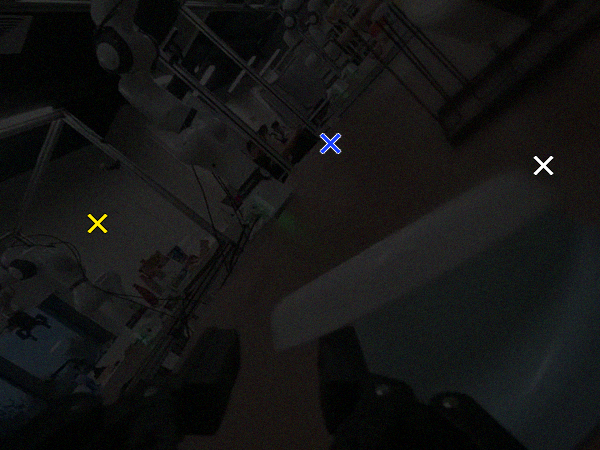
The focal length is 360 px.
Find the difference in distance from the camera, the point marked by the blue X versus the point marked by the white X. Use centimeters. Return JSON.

{"result_cm": 109.3}

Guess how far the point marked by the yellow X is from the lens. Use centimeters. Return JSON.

{"result_cm": 491.5}

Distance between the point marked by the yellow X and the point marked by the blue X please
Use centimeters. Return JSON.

{"result_cm": 461.0}

